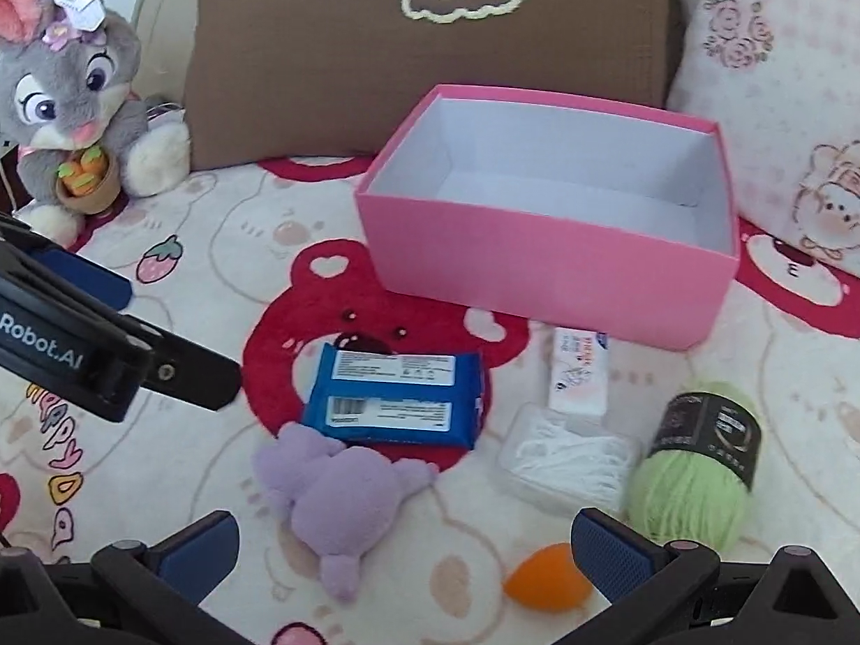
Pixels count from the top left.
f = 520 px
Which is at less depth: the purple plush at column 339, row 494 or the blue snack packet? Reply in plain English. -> Closer: the purple plush
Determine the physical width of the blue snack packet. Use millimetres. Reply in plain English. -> Looks like 70 mm.
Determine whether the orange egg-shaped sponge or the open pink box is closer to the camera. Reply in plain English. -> Should be the orange egg-shaped sponge.
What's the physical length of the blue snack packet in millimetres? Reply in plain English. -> My estimate is 130 mm.
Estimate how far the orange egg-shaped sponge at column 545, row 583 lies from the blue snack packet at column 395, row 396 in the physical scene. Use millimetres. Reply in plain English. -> Approximately 170 mm.
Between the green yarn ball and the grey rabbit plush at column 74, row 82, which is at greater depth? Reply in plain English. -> The more distant is the grey rabbit plush.
